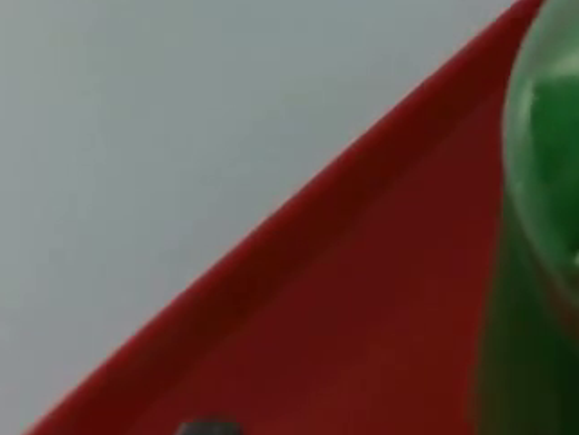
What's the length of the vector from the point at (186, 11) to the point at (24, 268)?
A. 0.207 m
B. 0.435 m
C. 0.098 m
C
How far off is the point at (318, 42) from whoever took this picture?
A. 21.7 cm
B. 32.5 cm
B
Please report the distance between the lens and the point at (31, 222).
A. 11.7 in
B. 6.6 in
A
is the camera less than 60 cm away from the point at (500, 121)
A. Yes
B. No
A
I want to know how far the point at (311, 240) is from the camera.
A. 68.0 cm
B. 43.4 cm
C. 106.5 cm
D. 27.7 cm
D
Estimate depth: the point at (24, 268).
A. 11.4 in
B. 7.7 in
A
